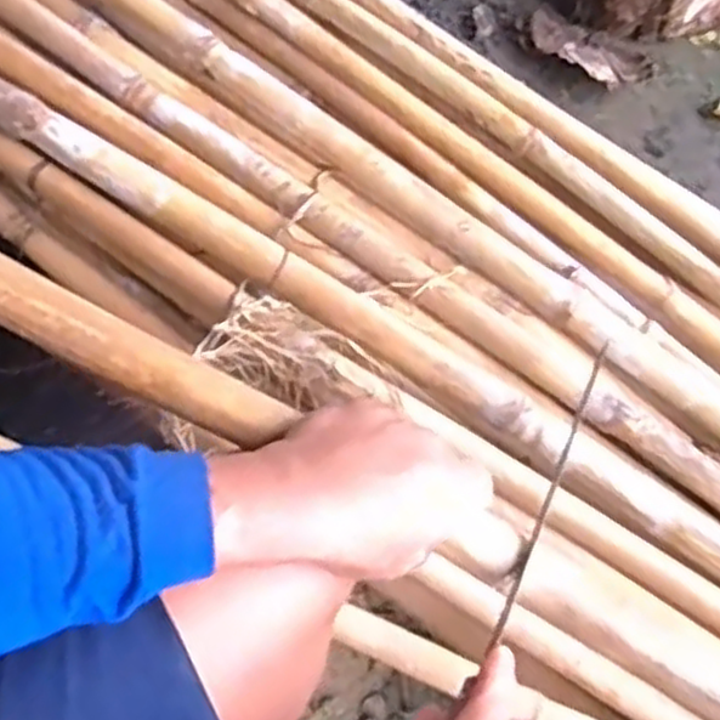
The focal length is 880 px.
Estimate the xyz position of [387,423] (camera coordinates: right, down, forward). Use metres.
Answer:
(0.015, 0.033, 0.482)

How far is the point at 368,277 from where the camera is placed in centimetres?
76.0

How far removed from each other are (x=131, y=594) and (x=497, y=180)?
57.0cm

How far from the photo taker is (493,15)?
1.445 m

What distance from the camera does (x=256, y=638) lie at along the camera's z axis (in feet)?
1.604

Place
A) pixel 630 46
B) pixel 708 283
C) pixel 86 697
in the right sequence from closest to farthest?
pixel 86 697, pixel 708 283, pixel 630 46

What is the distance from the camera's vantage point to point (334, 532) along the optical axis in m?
0.451

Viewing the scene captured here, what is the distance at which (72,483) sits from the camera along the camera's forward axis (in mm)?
398

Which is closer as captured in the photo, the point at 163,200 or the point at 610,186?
the point at 163,200

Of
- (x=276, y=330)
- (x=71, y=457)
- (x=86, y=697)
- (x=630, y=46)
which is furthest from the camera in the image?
(x=630, y=46)

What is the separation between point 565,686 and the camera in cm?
69.7

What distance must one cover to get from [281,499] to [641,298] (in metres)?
0.514

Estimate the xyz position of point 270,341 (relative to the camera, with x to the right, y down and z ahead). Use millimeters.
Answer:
(-70, -16, 677)

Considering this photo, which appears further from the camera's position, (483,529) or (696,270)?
(696,270)

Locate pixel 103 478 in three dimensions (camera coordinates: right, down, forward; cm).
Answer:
(-11.8, 5.3, 40.5)

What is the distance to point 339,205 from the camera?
2.534 ft

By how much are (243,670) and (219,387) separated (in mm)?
150

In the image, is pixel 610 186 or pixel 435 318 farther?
pixel 610 186

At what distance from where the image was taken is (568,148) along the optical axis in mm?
868

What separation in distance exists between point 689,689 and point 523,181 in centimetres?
48.4

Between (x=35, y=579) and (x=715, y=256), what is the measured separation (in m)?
0.700

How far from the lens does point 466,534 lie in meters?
0.498

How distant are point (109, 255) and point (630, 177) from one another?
514 millimetres
